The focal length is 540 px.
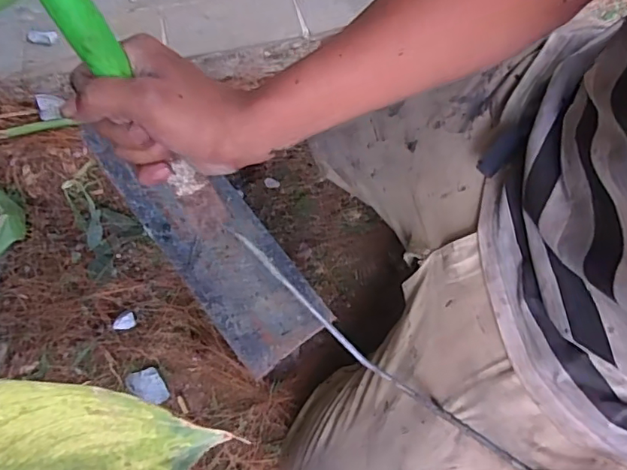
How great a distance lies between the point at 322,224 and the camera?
2.559 feet

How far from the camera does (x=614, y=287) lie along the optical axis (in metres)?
0.333

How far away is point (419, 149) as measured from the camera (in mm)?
559

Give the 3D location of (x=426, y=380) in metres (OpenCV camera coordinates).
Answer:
(0.101, 0.130, 0.481)

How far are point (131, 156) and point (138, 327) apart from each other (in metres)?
0.390

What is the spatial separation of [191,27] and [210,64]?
5.9 centimetres

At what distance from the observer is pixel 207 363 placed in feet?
2.296

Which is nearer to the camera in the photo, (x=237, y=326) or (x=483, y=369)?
(x=483, y=369)

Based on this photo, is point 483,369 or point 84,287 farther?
point 84,287

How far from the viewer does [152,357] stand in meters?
0.701

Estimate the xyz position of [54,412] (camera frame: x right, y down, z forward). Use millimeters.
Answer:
(-81, 55, 167)

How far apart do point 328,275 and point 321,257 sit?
28 millimetres

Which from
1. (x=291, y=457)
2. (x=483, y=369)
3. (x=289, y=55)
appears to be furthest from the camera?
(x=289, y=55)

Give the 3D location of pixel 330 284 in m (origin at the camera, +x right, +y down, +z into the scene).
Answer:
(0.024, 0.070, 0.750)

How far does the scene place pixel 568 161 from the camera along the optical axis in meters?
0.403

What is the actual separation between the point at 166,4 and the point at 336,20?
25.6 centimetres

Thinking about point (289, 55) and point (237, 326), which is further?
point (289, 55)

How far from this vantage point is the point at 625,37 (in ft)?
1.143

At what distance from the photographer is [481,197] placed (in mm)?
491

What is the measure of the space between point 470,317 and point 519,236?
0.083 metres

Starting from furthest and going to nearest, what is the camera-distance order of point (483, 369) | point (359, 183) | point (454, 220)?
point (359, 183) > point (454, 220) > point (483, 369)

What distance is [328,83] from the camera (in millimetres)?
360

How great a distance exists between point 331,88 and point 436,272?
22.3cm
